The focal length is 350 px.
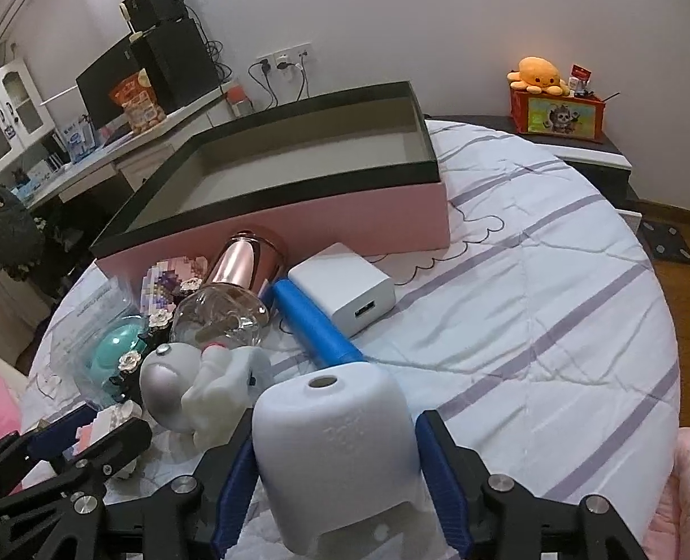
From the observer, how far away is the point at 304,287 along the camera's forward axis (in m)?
0.188

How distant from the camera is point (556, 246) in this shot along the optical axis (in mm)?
190

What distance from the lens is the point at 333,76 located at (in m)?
1.246

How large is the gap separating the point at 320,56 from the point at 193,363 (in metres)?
1.409

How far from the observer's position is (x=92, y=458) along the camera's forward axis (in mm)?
115

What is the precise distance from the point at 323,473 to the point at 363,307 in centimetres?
10.1

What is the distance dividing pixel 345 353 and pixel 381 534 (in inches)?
3.03

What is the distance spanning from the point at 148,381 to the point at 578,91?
4.672 feet

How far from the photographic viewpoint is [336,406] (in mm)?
91

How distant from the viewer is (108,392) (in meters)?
0.168

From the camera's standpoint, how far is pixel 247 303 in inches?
7.13

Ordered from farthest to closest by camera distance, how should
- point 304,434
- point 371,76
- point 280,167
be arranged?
1. point 371,76
2. point 280,167
3. point 304,434

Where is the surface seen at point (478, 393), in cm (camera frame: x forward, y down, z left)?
(13.8, 4.8, -5.8)

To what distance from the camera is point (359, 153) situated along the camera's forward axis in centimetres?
34.0

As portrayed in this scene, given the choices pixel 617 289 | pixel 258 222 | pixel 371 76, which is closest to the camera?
pixel 617 289

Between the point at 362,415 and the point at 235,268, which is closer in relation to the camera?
the point at 362,415

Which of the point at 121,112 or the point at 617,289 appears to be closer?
the point at 617,289

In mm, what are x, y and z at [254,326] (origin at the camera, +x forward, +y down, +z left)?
(184, 24, 49)

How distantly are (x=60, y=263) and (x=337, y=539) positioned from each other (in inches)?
78.87

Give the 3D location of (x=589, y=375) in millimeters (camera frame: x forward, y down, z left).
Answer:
(126, 39, -113)

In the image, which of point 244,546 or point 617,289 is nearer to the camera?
point 244,546

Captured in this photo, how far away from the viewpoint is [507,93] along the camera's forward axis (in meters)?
1.109

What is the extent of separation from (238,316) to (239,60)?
59.55 inches
